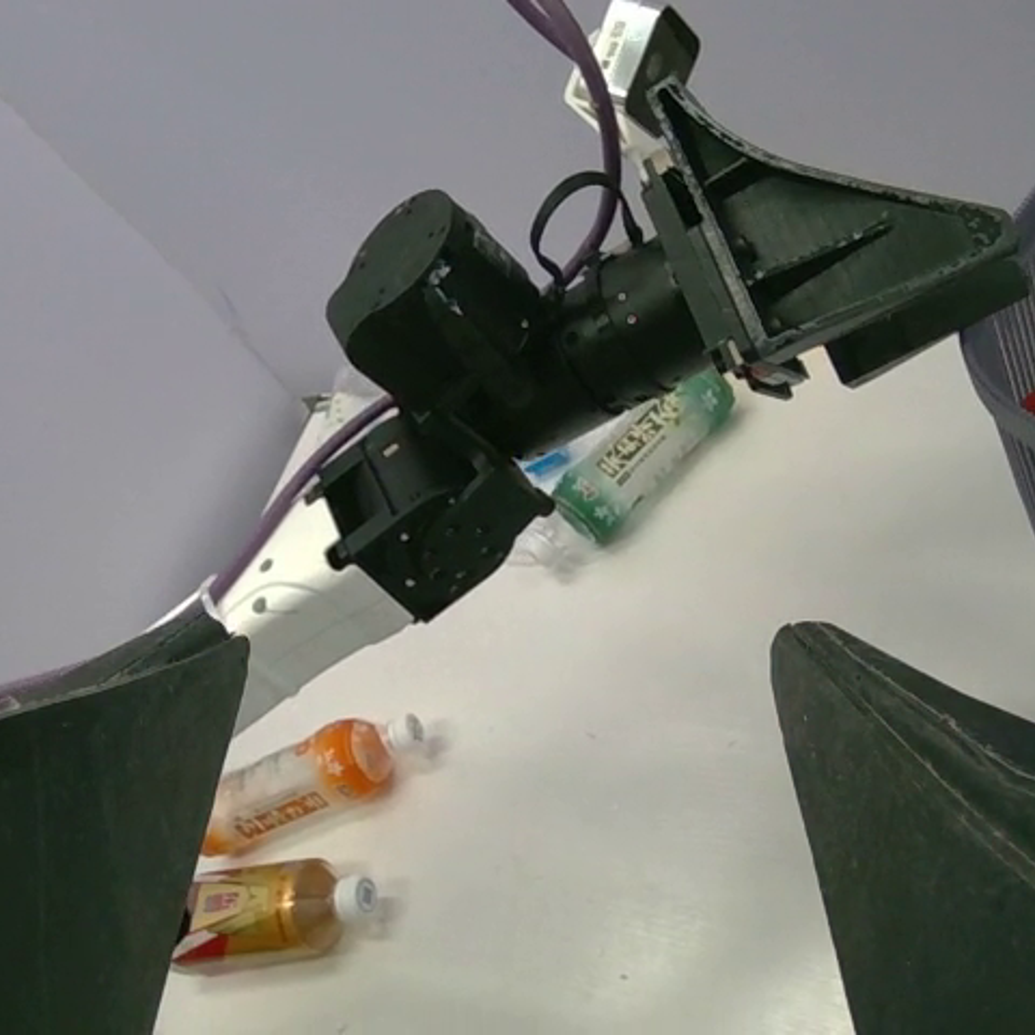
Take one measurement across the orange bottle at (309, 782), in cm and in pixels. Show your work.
Real size ≈ 6.0 cm
Edge pixels: (294, 744), (322, 814)
Size in the image = √((322 - 294)² + (814 - 744)²) = 75 px
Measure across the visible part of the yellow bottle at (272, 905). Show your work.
Real size ≈ 6.6 cm
Edge pixels: (267, 866), (279, 960)
Size in the image = √((279 - 267)² + (960 - 866)²) = 95 px
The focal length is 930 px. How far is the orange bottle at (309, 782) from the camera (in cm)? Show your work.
Distance from the camera = focal length · real size / size in the image = 930 · 6.0 / 75 = 74.4 cm
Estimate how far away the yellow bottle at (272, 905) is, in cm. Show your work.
Distance from the camera = focal length · real size / size in the image = 930 · 6.6 / 95 = 64.6 cm
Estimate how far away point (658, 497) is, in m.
0.799
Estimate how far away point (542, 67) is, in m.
0.750
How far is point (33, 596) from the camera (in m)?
0.902
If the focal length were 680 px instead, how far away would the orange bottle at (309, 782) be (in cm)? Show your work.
Distance from the camera = focal length · real size / size in the image = 680 · 6.0 / 75 = 54.4 cm
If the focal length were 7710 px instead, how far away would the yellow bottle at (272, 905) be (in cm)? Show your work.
Distance from the camera = focal length · real size / size in the image = 7710 · 6.6 / 95 = 535.6 cm
